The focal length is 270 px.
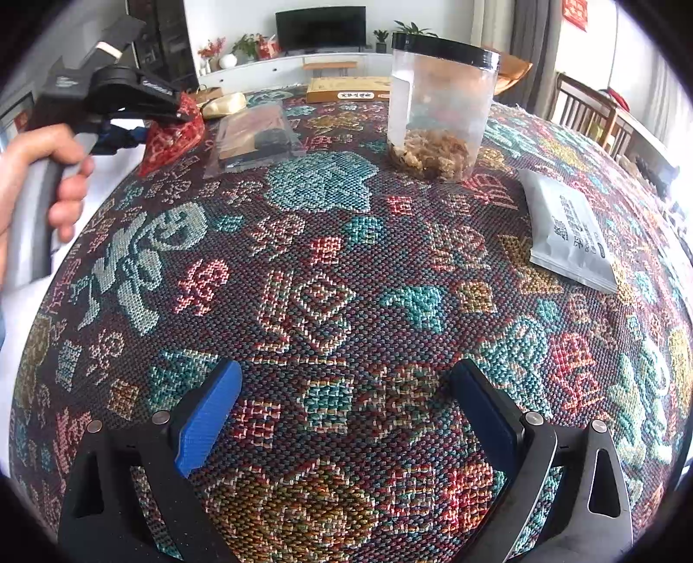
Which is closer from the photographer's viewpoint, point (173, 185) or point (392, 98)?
point (392, 98)

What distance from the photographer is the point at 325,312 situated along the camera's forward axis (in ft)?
0.43

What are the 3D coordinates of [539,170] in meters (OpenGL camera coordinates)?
(0.230, 0.137, -0.229)

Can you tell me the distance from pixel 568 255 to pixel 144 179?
16.58 inches

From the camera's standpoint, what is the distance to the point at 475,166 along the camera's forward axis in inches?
8.62

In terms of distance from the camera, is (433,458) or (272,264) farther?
(272,264)

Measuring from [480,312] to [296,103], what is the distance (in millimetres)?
400

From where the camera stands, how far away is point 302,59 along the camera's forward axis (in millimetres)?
1864

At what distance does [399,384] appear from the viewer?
11.0cm

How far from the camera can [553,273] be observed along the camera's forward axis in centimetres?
14.2

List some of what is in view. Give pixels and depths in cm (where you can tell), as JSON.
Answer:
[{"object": "white soft packet", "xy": [568, 234], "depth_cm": 13.3}, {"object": "clear flat packet", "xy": [256, 137]}, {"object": "clear jar", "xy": [438, 104]}, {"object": "tablecloth", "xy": [312, 269], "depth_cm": 15.0}]

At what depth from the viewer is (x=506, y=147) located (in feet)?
0.83

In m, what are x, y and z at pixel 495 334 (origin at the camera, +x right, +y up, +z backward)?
(0.079, -0.024, -0.121)

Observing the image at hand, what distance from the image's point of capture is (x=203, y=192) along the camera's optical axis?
206mm

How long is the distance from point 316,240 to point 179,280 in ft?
0.30

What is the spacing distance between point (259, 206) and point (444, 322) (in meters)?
0.15

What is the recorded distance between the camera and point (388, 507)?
0.08 meters

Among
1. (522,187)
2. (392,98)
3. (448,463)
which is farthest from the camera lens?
(522,187)
